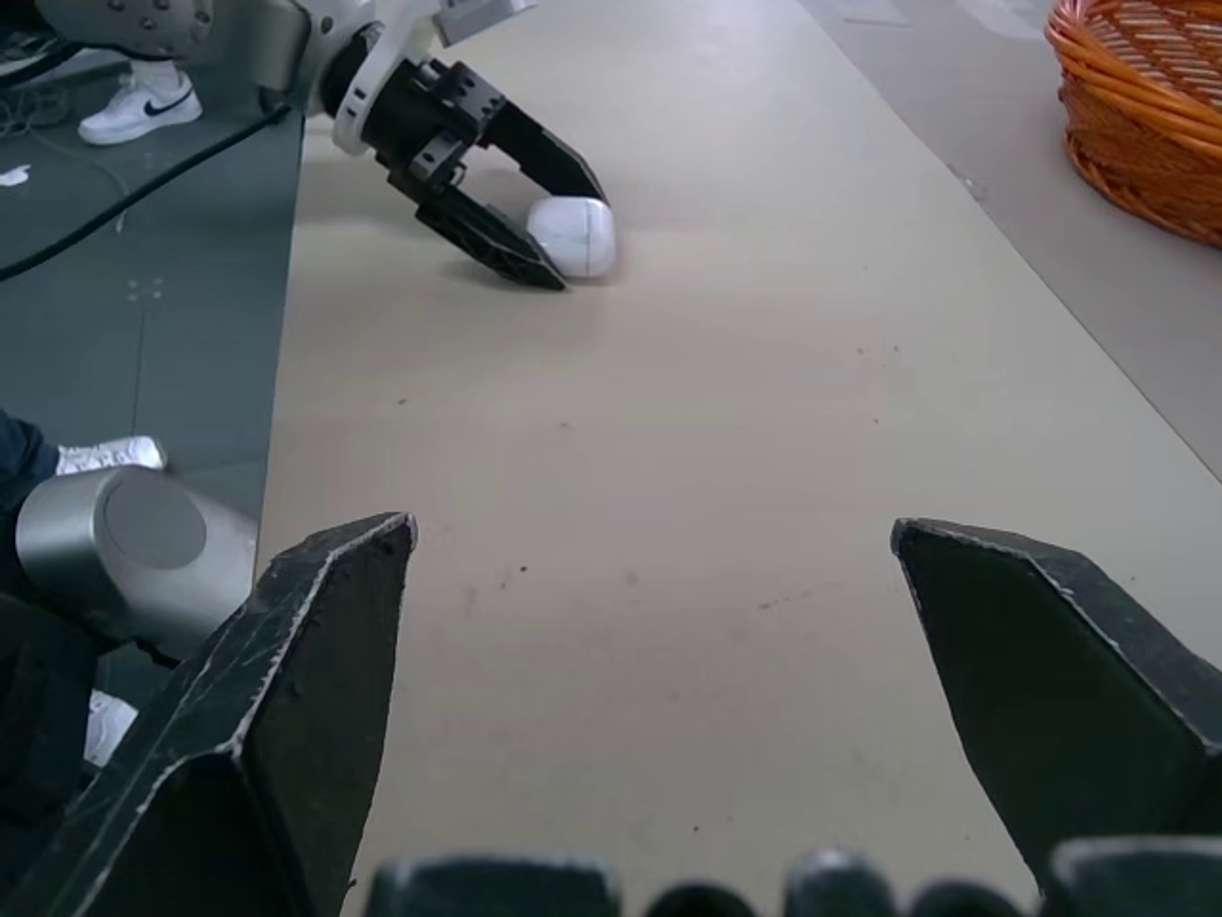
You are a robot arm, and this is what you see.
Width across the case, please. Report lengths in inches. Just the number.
1.5
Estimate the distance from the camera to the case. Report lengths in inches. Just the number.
13.7
